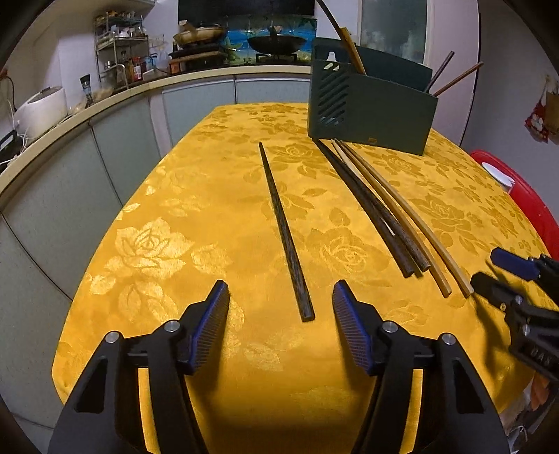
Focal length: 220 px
Operator: 0.09 m — is the table at 195,195 closer than that to the camera?
Robot: no
Operator: Give me the range from the camera to the single dark chopstick at 284,231.
Robot: approximately 0.160 m
Operator: Is the dark green utensil holder at 370,108 less than 0.2 m from the camera?
Robot: no
